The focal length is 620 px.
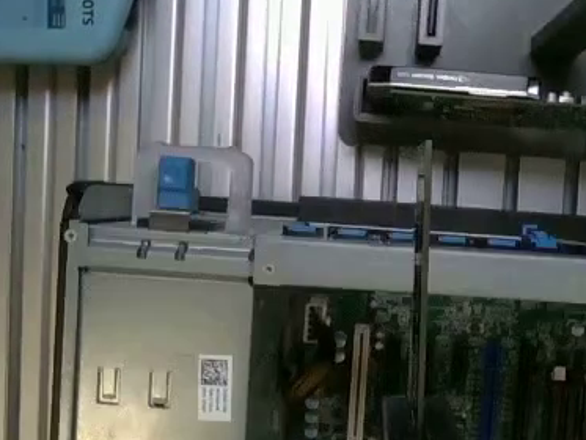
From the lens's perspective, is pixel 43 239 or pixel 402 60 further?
pixel 43 239

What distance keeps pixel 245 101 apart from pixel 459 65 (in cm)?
13.8

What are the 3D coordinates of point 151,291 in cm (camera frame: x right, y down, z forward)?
(-5.2, 2.7, 24.0)

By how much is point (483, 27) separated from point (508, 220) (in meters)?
0.12

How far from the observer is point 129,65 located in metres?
0.41

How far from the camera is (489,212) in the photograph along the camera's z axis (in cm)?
37.4

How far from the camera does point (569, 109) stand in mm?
308

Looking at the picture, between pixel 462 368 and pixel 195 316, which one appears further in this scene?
pixel 462 368

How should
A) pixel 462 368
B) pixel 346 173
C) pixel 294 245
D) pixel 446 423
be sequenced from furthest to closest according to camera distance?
pixel 346 173 > pixel 462 368 > pixel 294 245 > pixel 446 423

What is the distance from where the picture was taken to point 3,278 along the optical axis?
0.42 meters

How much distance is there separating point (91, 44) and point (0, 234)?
0.461 ft

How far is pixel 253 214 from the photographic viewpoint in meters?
0.40

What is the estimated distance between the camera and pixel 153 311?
24.0 cm

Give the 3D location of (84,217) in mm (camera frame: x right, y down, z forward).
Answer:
(-78, -1, 245)

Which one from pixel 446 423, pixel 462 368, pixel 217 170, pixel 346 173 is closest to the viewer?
pixel 446 423

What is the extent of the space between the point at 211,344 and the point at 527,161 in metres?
0.25

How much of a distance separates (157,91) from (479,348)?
26.0cm

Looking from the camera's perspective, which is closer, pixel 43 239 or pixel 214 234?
pixel 214 234

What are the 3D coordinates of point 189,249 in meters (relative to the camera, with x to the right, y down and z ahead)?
(-0.038, 0.011, 0.237)

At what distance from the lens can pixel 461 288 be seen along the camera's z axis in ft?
0.73

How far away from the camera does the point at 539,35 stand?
0.36 m

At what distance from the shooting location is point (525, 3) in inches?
14.76

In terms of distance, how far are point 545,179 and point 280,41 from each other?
19.3cm
